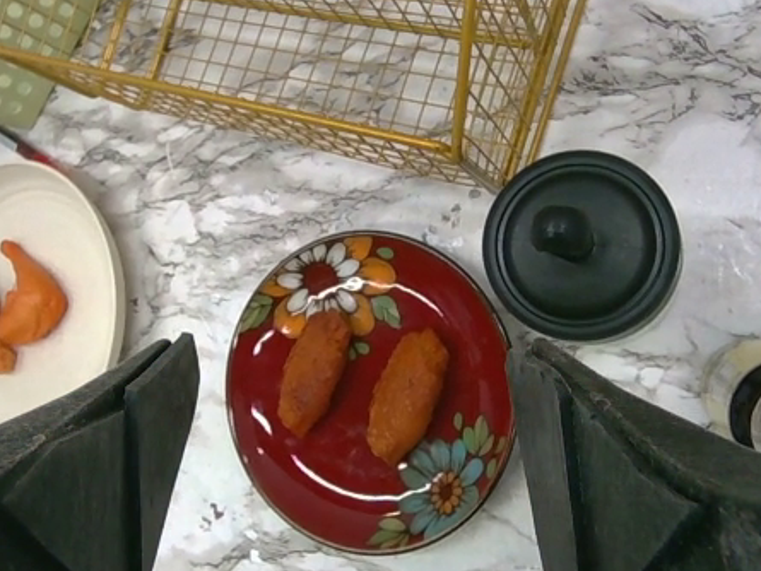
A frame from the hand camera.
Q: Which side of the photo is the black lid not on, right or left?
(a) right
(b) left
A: b
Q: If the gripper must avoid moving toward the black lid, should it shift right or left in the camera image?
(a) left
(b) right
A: a
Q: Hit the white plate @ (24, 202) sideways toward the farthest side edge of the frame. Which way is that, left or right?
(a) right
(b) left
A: a
